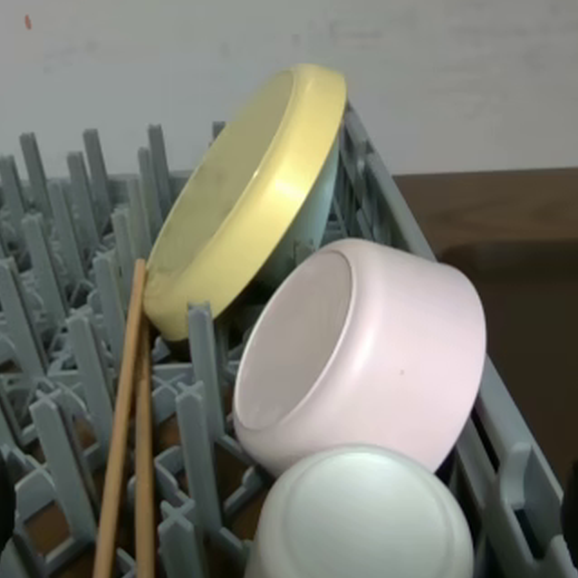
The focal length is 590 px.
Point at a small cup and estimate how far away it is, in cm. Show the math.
Location: (361, 535)
Endpoints: (260, 522), (466, 522)
Apparent span = 466 - 260 = 206 px
Real span ~ 5.6 cm
Depth = focal length * real span / apparent span = 590 * 5.6 / 206 = 16.0 cm
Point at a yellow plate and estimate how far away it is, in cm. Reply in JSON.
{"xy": [252, 180], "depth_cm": 27.2}
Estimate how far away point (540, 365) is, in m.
0.356
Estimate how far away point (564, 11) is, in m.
0.543
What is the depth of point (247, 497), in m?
0.273
